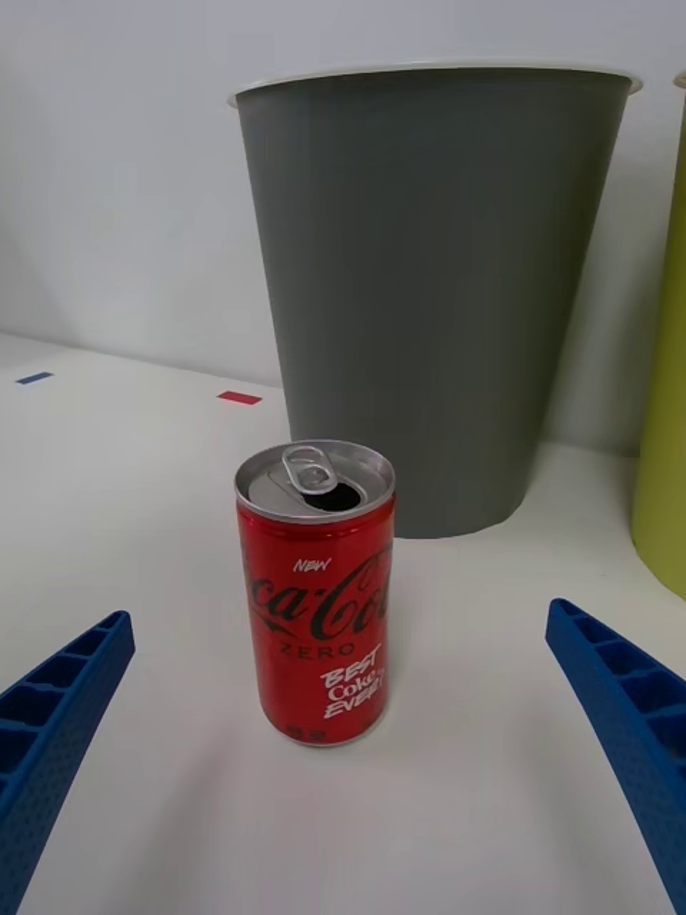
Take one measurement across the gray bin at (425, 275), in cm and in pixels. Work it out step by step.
True size ≈ 22.8 cm
Edge pixels: (434, 69), (466, 531)
Apparent size = √((466 - 434)² + (531 - 69)²) = 463 px
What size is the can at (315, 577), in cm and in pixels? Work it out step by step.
True size ≈ 11.1 cm
Edge pixels: (315, 441), (315, 744)
Apparent size = 744 - 441 = 303 px
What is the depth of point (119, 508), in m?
0.366
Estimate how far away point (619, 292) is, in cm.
37.7
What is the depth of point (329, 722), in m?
0.199
